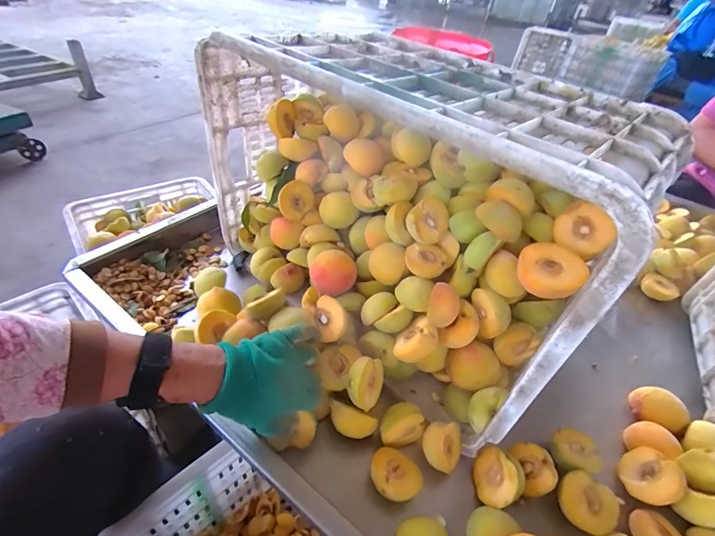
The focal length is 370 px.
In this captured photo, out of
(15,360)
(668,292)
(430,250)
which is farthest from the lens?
(668,292)

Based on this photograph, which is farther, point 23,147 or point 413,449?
point 23,147

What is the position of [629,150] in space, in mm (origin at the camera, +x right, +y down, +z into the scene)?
(227, -98, 305)

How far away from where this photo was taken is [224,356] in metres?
0.353

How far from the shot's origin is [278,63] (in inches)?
15.13

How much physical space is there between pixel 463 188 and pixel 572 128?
6.72 inches

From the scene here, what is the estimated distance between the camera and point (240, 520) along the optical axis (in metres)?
0.686

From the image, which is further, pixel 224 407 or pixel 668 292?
pixel 668 292

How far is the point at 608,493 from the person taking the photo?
15.82 inches

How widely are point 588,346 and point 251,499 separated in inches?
26.81

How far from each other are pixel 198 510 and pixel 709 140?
4.989ft

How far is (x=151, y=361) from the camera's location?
0.990 ft

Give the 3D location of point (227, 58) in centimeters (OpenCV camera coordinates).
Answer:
(-17.8, -28.8, 50.1)

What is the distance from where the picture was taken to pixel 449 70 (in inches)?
17.47

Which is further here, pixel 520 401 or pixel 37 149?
pixel 37 149

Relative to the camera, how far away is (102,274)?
578mm

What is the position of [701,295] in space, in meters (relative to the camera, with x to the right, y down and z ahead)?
(0.590, 0.047, 0.626)

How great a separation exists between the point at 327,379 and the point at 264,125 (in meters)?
0.411

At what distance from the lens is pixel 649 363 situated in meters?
0.590

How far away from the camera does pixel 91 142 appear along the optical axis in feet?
6.906

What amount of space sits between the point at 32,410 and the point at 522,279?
17.14 inches

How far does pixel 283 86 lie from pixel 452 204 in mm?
332

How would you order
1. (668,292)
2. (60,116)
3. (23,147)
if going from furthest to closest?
(60,116) > (23,147) > (668,292)
